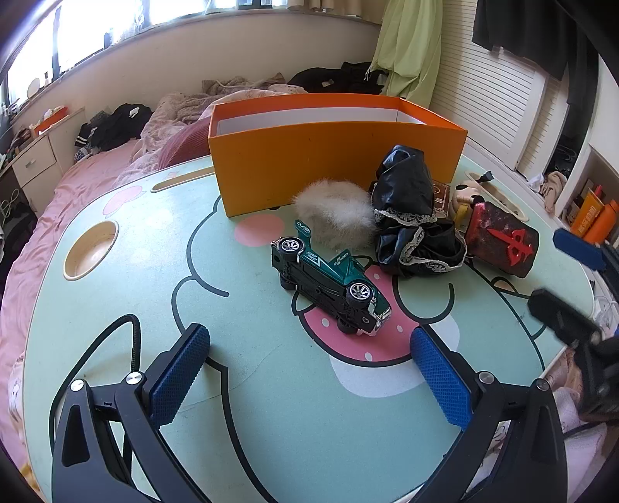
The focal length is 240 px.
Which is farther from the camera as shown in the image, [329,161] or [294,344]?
[329,161]

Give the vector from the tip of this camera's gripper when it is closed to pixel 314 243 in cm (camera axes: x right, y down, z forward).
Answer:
(0.4, -4.5, 2.9)

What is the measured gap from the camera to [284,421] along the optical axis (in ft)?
0.289

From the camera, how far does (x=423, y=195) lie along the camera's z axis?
0.415 ft

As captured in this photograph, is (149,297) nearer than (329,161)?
Yes

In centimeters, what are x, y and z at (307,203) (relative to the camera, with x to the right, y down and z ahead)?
(-0.1, -3.4, 14.6)

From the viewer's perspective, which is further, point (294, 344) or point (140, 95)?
point (140, 95)

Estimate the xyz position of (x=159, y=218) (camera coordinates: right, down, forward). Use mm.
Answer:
(-135, -36, 182)

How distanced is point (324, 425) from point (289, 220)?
0.453 ft

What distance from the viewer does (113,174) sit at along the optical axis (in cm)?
58.6

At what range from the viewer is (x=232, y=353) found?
0.358ft

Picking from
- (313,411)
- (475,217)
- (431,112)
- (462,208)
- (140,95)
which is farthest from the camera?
(140,95)

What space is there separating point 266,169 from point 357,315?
116mm

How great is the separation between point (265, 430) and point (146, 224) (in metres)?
0.190

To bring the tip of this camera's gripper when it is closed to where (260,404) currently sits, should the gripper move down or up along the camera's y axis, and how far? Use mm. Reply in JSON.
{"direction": "down", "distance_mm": 32}

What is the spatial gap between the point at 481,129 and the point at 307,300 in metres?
1.064

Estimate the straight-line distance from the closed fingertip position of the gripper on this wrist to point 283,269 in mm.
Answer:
32

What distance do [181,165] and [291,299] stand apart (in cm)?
24.0

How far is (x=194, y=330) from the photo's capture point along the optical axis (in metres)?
0.097

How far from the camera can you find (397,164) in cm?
12.9

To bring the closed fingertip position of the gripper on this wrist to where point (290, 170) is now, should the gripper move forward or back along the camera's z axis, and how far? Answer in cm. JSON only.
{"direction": "forward", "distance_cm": 3.4}

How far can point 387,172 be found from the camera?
0.433 feet

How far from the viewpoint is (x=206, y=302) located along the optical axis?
0.422ft

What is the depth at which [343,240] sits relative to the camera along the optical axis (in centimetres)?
15.0

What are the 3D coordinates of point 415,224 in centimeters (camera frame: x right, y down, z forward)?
(6.3, -2.0, 13.1)

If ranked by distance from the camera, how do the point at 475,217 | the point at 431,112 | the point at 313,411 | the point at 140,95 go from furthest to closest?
the point at 140,95 → the point at 431,112 → the point at 475,217 → the point at 313,411

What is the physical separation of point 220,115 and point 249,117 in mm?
33
